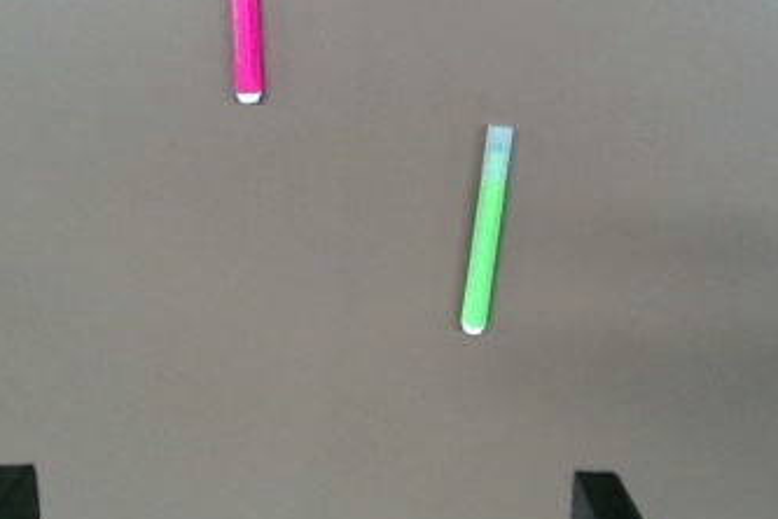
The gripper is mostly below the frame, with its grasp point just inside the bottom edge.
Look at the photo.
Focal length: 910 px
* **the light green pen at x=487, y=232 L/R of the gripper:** right
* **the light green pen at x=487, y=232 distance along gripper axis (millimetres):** 394
